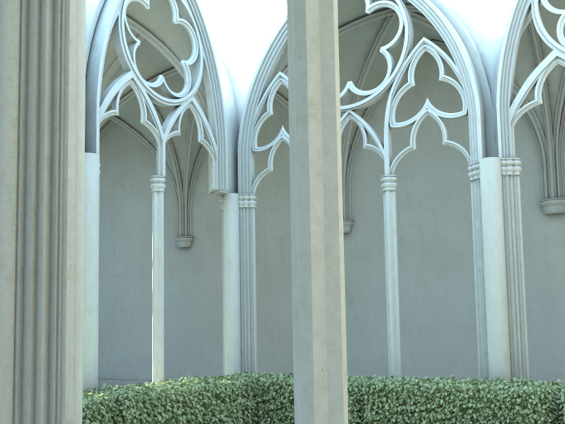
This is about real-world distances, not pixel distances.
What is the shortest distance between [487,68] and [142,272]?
1157 centimetres

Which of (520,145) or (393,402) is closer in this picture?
(393,402)

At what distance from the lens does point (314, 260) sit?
263 centimetres

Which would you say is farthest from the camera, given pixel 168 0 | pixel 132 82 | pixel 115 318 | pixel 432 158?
pixel 115 318

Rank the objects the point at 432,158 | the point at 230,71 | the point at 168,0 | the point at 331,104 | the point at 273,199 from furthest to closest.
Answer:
the point at 273,199, the point at 432,158, the point at 230,71, the point at 168,0, the point at 331,104

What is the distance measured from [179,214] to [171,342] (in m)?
3.37

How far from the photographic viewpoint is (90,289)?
966 centimetres

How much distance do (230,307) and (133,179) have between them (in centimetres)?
875

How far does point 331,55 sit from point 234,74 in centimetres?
1209

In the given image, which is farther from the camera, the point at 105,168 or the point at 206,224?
the point at 105,168

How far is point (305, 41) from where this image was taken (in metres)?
2.75

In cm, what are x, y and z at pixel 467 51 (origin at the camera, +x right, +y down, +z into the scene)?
(282, -245, 1154)

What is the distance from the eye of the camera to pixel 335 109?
2.74 m

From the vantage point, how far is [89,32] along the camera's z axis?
10.6 meters

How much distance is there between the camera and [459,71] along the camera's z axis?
11440 millimetres

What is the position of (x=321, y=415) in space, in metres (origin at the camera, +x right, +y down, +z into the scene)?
(0.14, 0.71, 2.55)

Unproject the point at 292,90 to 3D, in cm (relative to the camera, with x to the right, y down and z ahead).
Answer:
(4, -46, 282)

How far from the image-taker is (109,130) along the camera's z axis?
21234 millimetres

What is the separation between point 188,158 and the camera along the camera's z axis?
19.0m

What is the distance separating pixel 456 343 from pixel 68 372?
1284 cm

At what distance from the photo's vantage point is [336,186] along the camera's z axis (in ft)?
8.83

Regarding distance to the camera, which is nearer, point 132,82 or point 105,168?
point 132,82

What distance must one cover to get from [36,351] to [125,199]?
57.8ft
